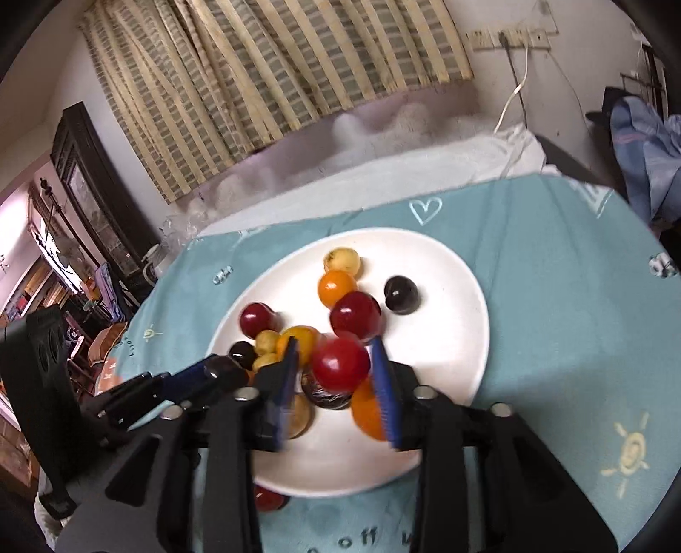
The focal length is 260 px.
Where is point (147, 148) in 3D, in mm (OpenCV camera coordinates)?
(-935, -639, 924)

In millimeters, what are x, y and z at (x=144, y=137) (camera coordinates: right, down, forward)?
(-945, -691, 884)

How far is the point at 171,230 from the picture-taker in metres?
1.038

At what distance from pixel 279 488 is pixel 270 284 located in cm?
22.0

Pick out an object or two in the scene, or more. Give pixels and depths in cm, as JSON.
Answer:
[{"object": "teal cloth", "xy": [553, 298], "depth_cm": 14.4}, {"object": "red fruit", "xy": [339, 364], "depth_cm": 12.5}, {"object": "black plum", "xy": [401, 295], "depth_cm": 20.5}]

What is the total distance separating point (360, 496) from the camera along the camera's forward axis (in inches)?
4.86

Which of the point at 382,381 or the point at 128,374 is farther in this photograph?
the point at 128,374

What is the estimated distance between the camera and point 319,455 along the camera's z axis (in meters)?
0.153

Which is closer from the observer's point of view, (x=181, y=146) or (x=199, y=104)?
(x=199, y=104)

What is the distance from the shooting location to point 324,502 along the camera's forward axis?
128 millimetres

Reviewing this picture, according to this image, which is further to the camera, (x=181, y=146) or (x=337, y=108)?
(x=181, y=146)

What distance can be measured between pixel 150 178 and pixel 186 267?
3.456 feet

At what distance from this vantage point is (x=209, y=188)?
1.119 m

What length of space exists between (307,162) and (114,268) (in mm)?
1612

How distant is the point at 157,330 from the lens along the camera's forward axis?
38.2 cm

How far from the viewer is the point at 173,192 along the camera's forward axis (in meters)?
1.083

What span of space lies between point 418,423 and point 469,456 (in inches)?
3.72

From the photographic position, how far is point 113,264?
1.375m
